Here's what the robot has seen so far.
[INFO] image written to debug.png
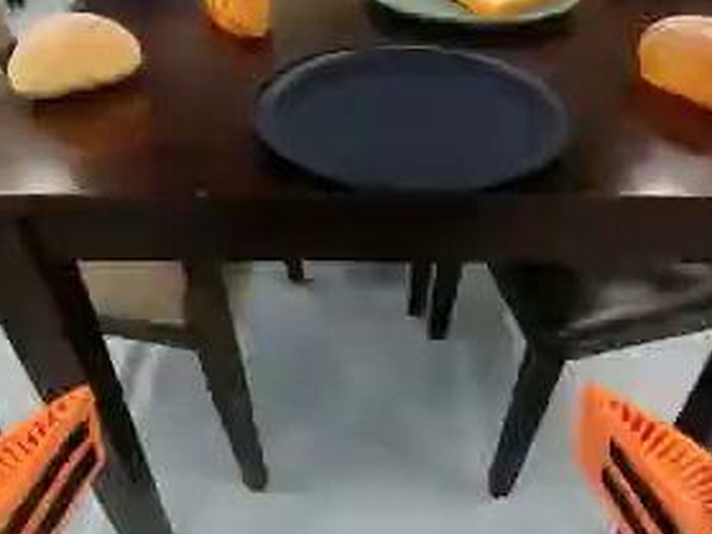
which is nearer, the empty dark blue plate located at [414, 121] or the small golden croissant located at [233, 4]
Pretty sure it's the empty dark blue plate.
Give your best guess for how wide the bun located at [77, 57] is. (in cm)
Something like 6.6 cm.
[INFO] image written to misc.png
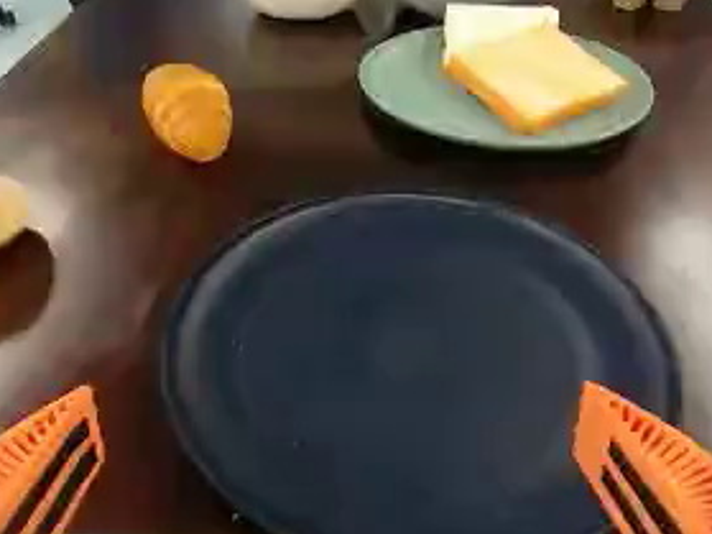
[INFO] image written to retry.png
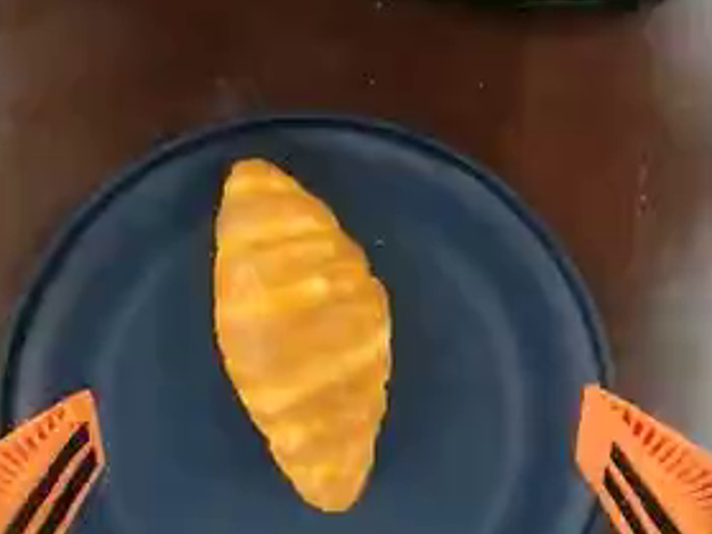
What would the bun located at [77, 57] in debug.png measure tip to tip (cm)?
Somewhere around 11.1 cm.
